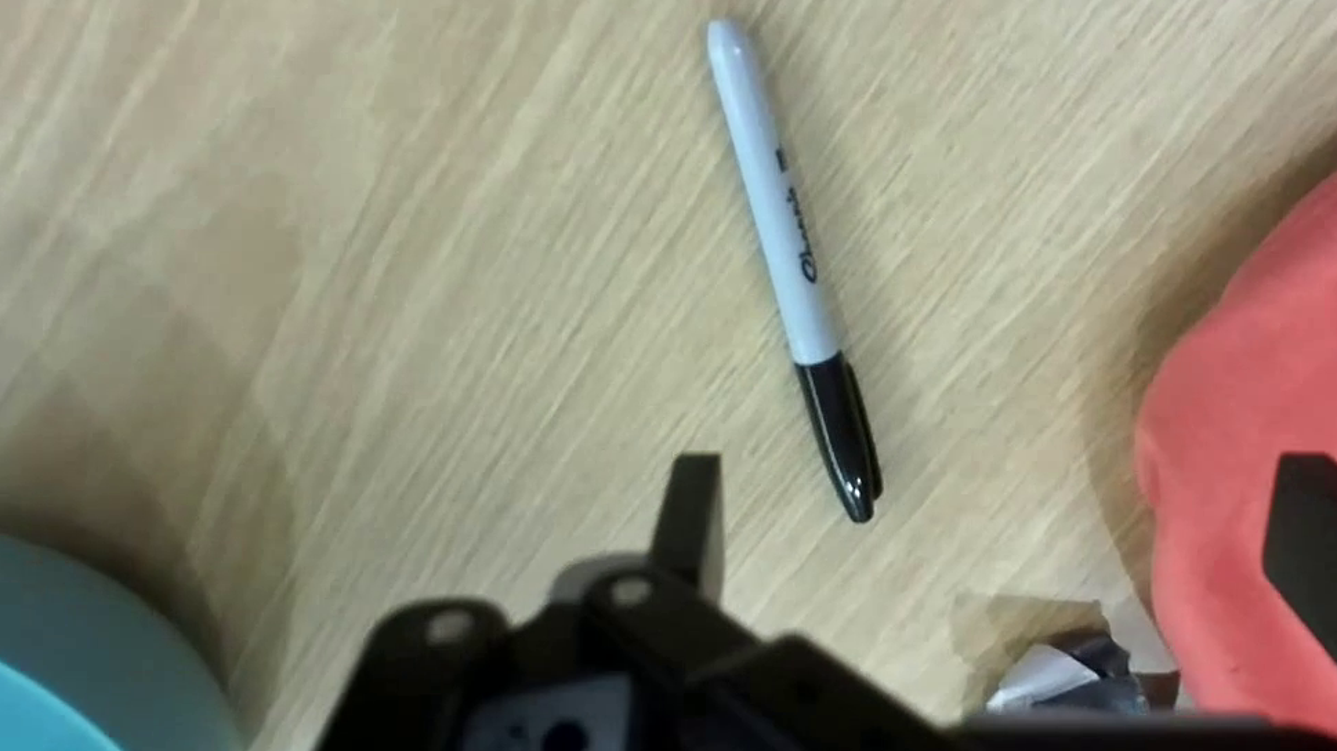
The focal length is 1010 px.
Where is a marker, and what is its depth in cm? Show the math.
Location: (794, 274)
Endpoints: (717, 21), (869, 519)
Apparent size = sqrt((869 - 717)^2 + (519 - 21)^2) = 521 px
Physical size ≈ 13.1 cm
Distance = focal length * physical size / apparent size = 1010 * 13.1 / 521 = 25.4 cm
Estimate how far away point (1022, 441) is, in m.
0.276
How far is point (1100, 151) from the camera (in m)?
0.248
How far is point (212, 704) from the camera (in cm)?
25.4
